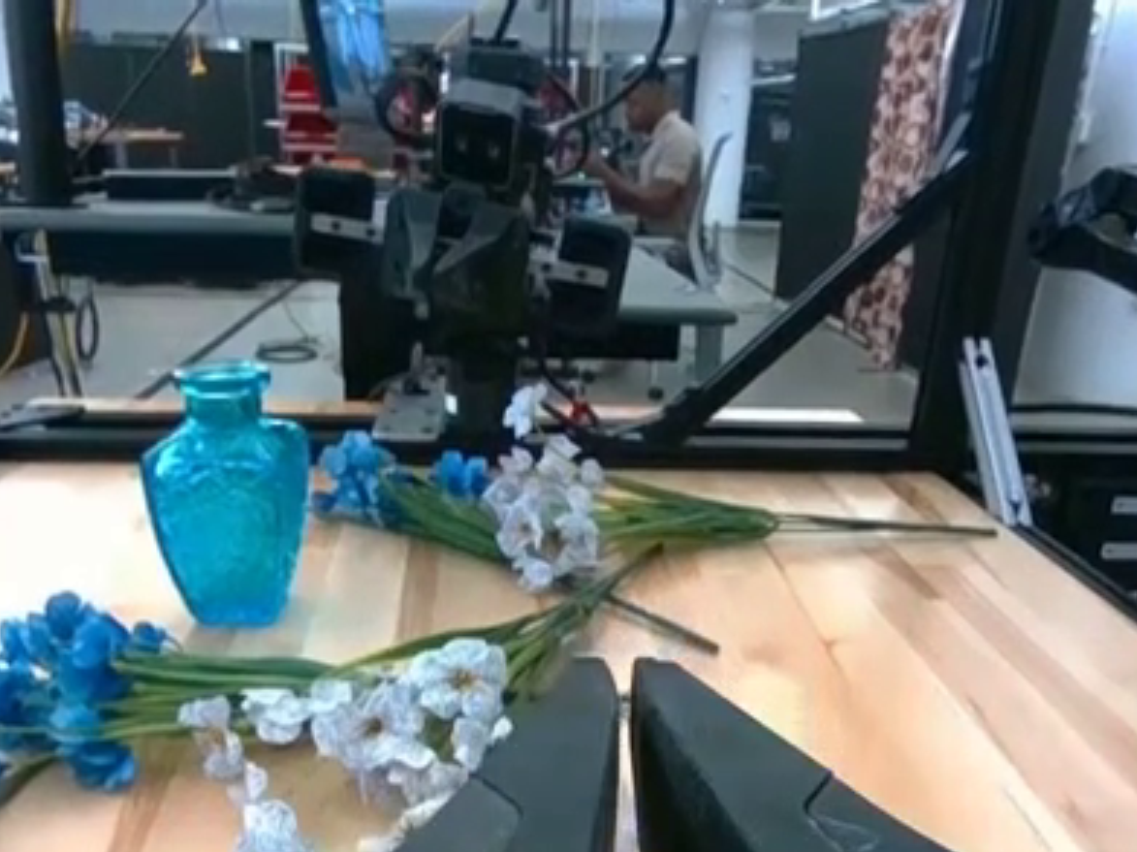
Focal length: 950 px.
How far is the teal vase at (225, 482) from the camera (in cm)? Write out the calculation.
Actual size ≈ 13.0 cm
Edge pixels: (225, 364), (225, 626)
Size in the image = 626 - 364 = 262 px
Distance = focal length · actual size / size in the image = 950 · 13.0 / 262 = 47.1 cm
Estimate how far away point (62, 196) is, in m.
1.00
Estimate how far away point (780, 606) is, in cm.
52.1
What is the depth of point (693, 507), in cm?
60.3
